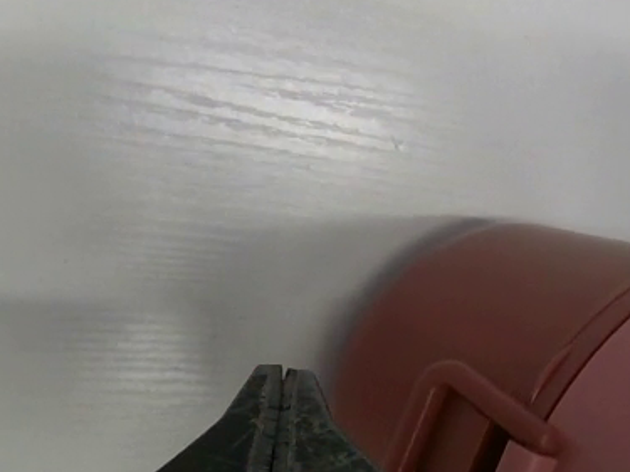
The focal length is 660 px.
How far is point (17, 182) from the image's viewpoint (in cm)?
17.6

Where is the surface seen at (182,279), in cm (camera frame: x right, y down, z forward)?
(-4.1, 1.4, 20.2)

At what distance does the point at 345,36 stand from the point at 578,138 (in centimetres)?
11.6

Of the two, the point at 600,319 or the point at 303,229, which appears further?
the point at 303,229

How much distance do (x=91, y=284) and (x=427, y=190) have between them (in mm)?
121

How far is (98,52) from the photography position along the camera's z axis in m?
0.18

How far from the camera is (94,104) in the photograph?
183 mm

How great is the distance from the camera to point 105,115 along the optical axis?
7.25 inches

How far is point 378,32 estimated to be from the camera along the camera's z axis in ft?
0.72

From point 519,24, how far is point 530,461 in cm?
16.8

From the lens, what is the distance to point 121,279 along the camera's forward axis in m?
0.19

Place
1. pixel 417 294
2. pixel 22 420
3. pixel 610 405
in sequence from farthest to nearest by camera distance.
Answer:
pixel 417 294 > pixel 22 420 > pixel 610 405

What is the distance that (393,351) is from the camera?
0.20m

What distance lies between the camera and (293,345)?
0.23 metres

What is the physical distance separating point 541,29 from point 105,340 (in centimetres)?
19.2

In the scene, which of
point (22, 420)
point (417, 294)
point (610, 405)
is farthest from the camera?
point (417, 294)

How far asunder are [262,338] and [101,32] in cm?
10.4

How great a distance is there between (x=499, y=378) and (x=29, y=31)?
0.15m

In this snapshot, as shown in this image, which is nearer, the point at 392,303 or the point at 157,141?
the point at 157,141

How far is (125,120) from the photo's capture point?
7.36 inches

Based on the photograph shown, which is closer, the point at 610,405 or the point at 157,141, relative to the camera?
the point at 610,405

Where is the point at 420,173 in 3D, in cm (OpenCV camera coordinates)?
(3.8, -2.2, 23.8)

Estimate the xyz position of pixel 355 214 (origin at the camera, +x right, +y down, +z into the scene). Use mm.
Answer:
(14, -7, 228)
